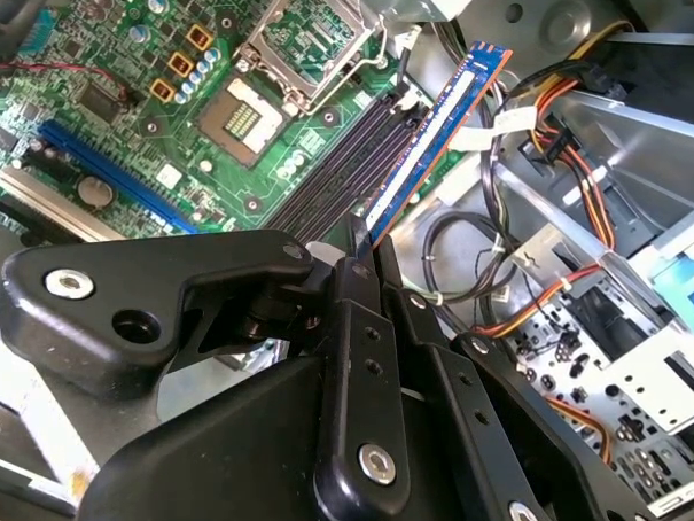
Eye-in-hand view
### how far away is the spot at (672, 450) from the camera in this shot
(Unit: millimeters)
~239 millimeters.

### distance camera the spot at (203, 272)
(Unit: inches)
~3.4 inches.

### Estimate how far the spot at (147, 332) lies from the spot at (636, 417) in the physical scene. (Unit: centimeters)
~29.0 centimeters.

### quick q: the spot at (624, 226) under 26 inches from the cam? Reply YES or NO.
YES.

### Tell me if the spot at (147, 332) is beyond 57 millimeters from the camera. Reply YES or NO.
YES.

